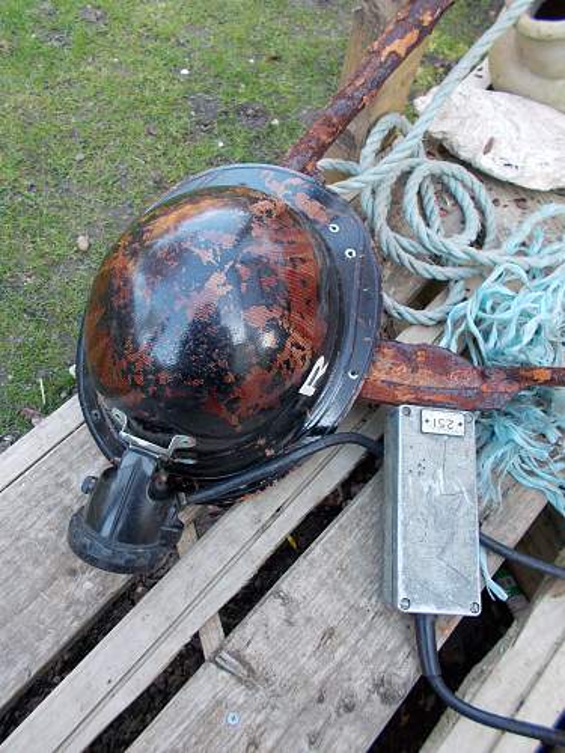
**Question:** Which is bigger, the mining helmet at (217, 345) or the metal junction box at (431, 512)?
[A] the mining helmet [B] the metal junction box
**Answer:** [A]

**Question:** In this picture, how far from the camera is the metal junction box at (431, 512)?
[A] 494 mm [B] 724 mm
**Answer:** [B]

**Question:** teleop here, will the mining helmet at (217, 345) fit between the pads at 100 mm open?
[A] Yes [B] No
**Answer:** [B]

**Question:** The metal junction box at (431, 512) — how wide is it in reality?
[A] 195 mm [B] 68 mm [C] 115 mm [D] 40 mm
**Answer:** [B]

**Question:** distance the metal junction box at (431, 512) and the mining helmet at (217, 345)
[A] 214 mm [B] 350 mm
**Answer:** [A]

